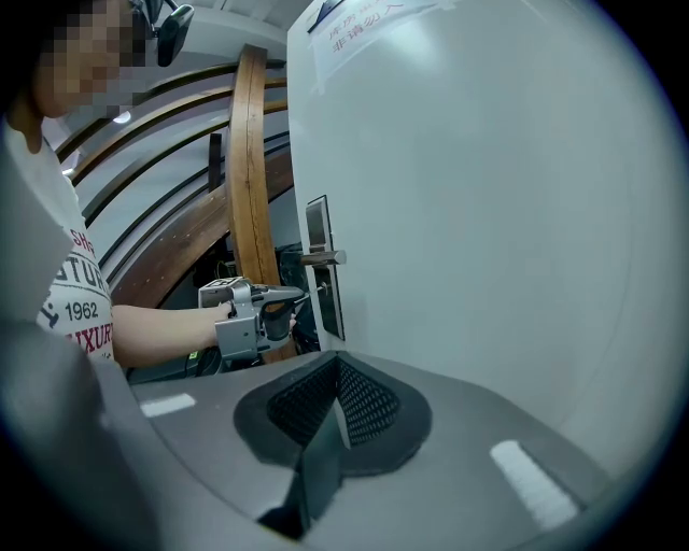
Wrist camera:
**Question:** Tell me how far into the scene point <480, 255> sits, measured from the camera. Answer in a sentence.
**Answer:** The photo places point <480, 255> at a depth of 6.0 inches.

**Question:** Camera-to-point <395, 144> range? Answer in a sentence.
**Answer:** The range from the camera to point <395, 144> is 7.6 inches.

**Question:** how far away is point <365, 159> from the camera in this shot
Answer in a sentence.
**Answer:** Relative to the camera, point <365, 159> sits at a depth of 9.3 inches.

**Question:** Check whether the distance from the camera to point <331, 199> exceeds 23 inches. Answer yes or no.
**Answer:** No.

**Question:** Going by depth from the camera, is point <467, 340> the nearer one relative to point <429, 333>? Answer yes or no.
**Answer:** Yes.

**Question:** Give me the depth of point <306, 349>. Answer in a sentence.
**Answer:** Point <306, 349> lies at roughly 50.6 inches from the camera.

